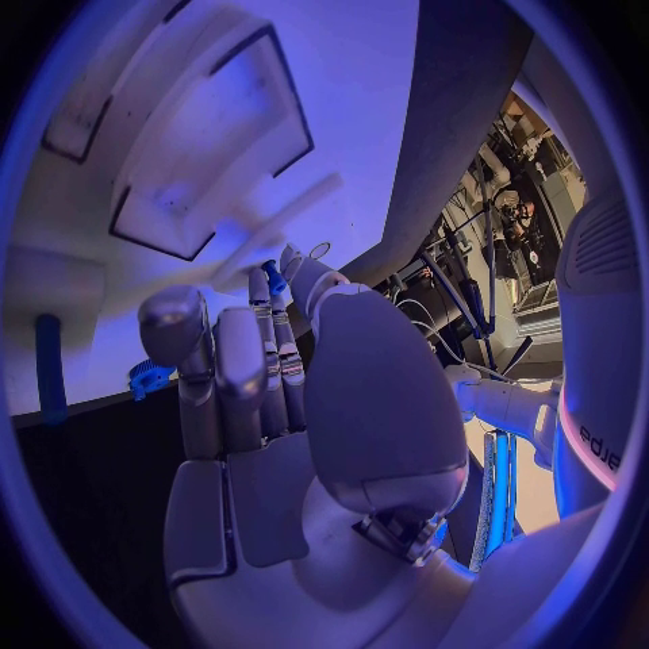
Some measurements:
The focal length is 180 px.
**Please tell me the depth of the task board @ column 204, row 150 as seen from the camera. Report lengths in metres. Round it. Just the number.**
0.05

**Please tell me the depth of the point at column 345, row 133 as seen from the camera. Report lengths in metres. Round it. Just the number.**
0.08

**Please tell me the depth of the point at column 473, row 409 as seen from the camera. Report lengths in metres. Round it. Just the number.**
0.35

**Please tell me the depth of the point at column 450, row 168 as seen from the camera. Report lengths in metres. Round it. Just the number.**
0.16

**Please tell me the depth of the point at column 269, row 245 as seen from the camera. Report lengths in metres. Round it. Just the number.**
0.13

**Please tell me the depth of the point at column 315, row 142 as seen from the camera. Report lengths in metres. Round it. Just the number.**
0.08

